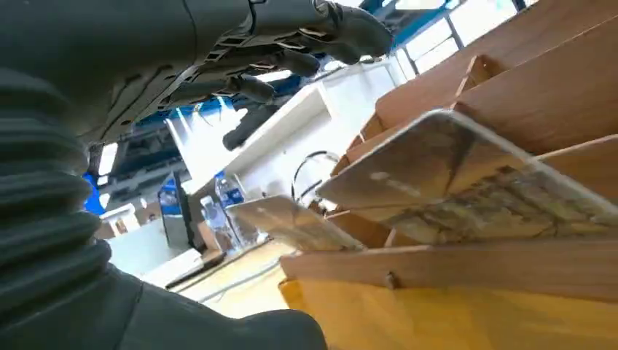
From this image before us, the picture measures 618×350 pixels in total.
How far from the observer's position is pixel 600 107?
0.132 meters

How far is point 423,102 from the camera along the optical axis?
0.240 metres

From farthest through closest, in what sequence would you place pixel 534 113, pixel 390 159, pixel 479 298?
pixel 534 113, pixel 479 298, pixel 390 159

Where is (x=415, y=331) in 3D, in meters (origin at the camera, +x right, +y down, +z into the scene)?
(0.040, 0.061, 0.122)

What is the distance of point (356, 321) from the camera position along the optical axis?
15.3cm

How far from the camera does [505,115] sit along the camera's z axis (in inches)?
6.25

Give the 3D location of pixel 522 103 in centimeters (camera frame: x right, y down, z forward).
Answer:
(10.2, -3.6, 15.2)

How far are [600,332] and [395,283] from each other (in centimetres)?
6.2

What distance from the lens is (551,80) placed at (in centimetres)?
14.0

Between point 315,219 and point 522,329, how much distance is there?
75 millimetres

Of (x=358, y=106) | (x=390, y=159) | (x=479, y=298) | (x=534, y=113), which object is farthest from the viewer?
(x=358, y=106)

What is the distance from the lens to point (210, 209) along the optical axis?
0.914m

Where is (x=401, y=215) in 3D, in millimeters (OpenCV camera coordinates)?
(26, 12, 93)

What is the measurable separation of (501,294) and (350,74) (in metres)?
0.513

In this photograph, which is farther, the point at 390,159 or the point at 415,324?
the point at 415,324

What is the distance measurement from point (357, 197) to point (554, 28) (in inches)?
6.52

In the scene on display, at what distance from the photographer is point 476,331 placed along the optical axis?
0.329ft

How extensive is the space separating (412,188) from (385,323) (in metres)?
0.086

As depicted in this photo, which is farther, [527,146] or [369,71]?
[369,71]

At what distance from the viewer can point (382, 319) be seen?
0.137 m

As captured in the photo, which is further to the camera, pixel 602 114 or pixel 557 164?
pixel 602 114

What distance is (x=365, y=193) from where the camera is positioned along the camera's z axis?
8.6 centimetres

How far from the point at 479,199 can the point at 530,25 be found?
0.528ft
